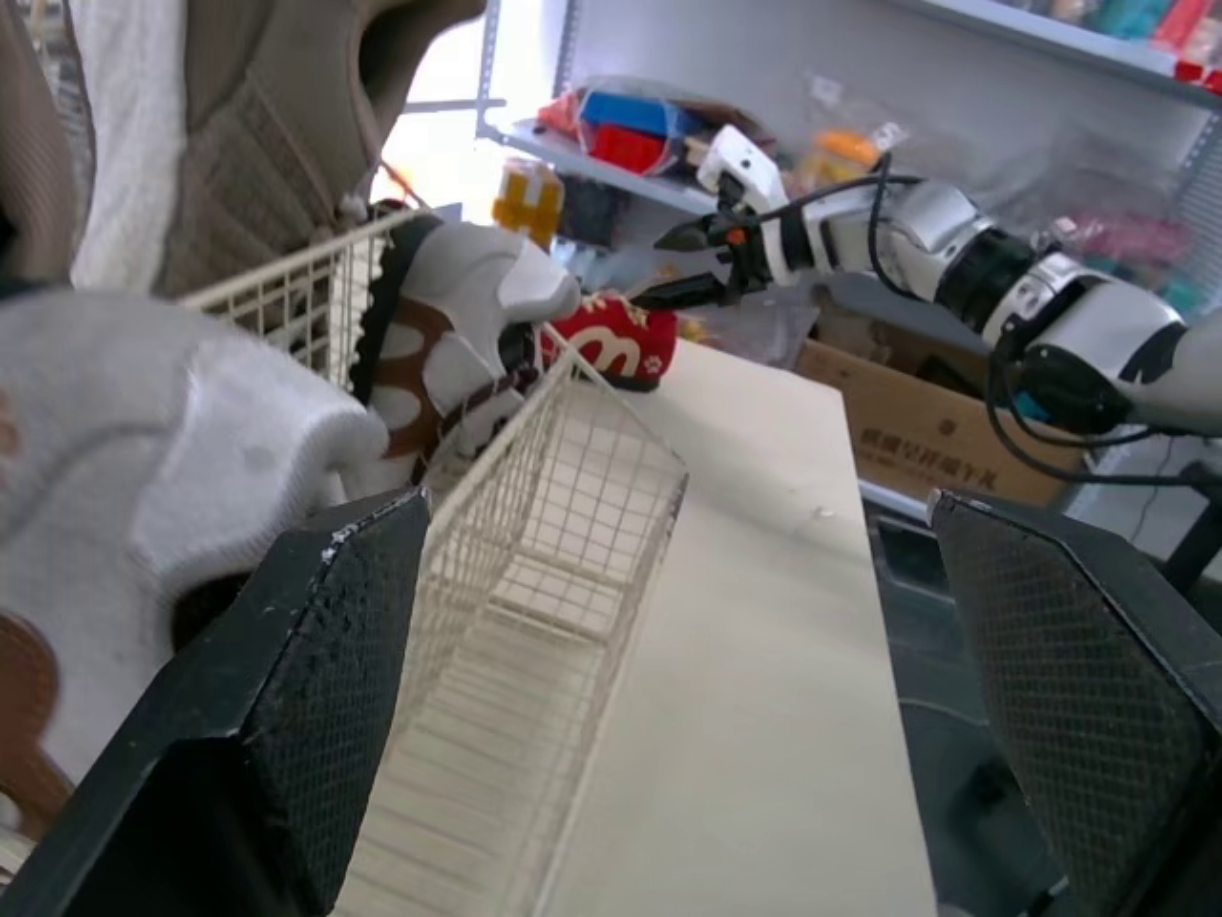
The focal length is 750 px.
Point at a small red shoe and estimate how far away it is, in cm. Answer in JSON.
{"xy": [621, 339], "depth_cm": 60.8}
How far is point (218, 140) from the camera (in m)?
0.22
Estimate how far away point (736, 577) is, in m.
0.46
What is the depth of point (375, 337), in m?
0.28
